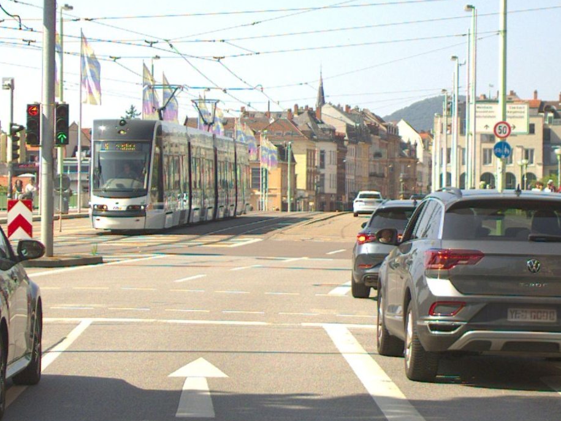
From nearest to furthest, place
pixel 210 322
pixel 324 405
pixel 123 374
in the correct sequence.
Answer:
pixel 324 405 → pixel 123 374 → pixel 210 322

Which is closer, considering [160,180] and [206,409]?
[206,409]

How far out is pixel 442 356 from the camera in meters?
16.4

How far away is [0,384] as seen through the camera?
12.6 meters

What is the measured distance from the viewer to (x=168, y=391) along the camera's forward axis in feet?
50.8

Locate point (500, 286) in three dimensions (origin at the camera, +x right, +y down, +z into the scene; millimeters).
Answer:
(1664, 568, 15941)

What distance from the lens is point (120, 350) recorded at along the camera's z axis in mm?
19138

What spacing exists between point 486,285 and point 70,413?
143 inches

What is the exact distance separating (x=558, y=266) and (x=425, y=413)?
6.85ft

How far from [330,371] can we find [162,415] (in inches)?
148

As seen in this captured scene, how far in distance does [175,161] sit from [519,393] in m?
50.6

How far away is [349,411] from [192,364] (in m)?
3.55

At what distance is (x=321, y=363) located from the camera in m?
18.3

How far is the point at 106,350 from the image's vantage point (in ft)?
62.7

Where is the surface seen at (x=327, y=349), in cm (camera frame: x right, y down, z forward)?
(45, 130, 1989)

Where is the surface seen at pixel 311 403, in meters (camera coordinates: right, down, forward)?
(0.22, 1.34, 14.75)

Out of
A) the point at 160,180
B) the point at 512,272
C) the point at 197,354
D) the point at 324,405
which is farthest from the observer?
the point at 160,180

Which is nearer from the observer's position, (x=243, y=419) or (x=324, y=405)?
(x=243, y=419)

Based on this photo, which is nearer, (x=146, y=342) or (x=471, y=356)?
(x=471, y=356)

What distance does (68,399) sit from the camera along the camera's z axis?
14901 mm

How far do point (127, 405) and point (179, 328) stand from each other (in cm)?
788

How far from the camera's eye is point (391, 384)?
1628cm

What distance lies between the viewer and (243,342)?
20.3 m
